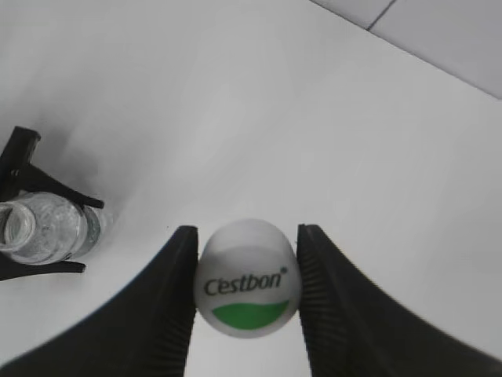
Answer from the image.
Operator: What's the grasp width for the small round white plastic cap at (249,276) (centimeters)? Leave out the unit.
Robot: 3
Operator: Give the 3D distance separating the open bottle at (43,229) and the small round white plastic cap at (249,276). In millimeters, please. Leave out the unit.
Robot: 249
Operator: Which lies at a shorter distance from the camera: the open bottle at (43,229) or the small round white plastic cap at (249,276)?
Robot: small round white plastic cap
